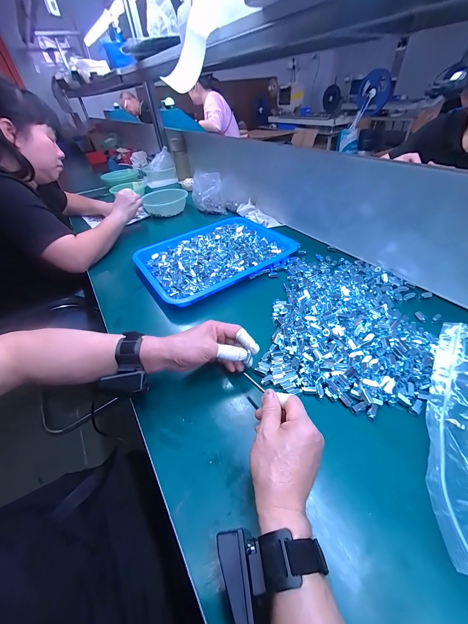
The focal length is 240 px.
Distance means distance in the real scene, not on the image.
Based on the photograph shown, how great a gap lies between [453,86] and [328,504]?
3.434ft

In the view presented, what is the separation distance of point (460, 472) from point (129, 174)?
1553mm

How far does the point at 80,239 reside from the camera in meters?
0.674

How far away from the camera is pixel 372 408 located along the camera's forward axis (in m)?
0.337

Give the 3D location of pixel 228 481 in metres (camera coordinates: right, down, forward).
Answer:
(-0.007, 0.210, 0.296)

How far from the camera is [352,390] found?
1.174ft

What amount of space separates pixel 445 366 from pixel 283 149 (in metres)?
0.680

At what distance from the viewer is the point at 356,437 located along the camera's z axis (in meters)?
0.324

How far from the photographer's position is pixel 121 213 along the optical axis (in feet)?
2.541

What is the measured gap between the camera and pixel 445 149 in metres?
0.861

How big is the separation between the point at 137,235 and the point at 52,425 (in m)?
0.938

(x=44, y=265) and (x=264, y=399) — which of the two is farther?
(x=44, y=265)

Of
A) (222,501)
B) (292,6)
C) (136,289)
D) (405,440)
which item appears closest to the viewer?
(222,501)

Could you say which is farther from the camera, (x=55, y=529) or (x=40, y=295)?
(x=40, y=295)

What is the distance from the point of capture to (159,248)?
708mm

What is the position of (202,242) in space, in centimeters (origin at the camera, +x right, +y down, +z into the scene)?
(-9.1, -20.4, 70.0)

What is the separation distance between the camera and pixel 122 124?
72.42 inches

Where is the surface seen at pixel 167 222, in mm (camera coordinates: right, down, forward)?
(-260, -348, 932)

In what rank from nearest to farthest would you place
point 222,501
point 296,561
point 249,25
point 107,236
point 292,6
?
1. point 296,561
2. point 222,501
3. point 292,6
4. point 249,25
5. point 107,236

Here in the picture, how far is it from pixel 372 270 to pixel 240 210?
0.514 metres

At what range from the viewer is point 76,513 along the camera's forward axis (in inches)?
14.41

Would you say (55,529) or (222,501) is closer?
(222,501)

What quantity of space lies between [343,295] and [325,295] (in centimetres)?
3.4
